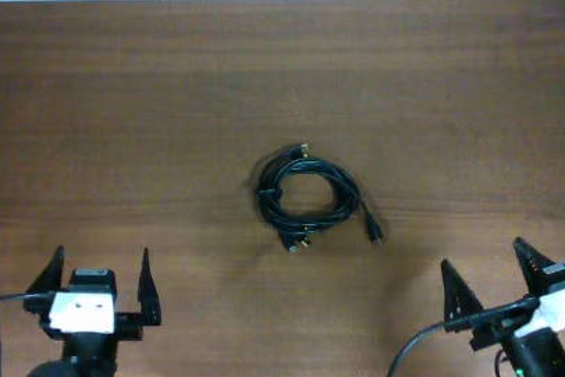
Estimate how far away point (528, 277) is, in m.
0.74
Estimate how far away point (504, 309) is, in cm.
66.1
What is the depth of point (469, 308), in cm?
65.9
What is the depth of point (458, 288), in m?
0.68
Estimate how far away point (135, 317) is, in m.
0.68
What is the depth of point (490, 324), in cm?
65.8
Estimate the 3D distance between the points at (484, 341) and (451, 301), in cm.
5.8
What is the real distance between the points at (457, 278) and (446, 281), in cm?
2.6
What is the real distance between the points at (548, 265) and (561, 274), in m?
0.02
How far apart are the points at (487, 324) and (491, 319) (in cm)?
1.3
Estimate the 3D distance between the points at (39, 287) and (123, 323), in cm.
10.1
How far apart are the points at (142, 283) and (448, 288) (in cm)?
34.0
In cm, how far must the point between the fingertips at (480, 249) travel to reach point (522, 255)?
5.3
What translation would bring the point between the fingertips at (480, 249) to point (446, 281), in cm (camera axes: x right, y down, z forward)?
-4.4, 3.4, -1.6
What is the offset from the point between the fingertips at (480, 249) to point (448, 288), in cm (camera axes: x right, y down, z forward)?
-4.2, 4.2, -1.9
